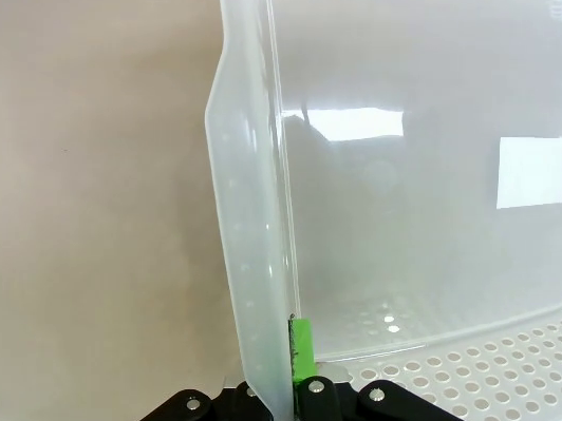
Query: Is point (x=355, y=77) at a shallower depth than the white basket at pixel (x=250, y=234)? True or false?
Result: false
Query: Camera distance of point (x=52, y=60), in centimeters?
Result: Approximately 13.9 cm.
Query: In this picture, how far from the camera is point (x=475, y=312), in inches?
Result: 8.0 in, roughly.
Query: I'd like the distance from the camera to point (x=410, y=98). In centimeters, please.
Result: Roughly 16.5 cm from the viewpoint.
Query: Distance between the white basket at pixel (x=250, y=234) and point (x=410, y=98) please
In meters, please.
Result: Close to 0.117 m.
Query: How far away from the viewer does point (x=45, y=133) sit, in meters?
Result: Depth: 0.147 m.
